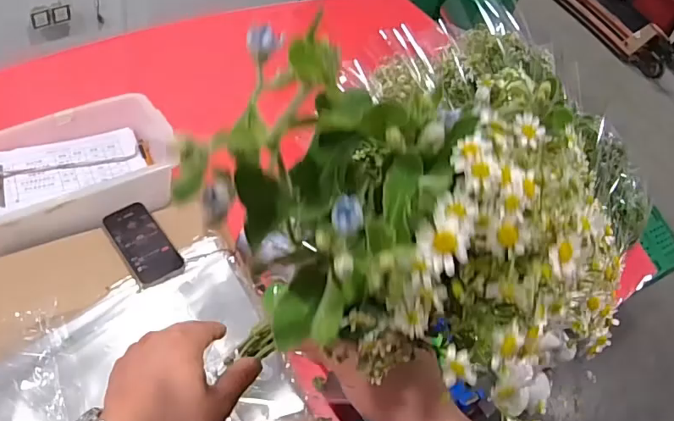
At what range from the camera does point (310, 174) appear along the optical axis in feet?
0.788

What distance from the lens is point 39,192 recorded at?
0.833 metres

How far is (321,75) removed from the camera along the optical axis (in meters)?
0.171

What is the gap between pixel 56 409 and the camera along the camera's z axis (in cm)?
57.6

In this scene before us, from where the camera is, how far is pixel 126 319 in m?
0.705

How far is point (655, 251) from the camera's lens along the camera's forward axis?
1806mm

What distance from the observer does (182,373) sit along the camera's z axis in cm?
35.0
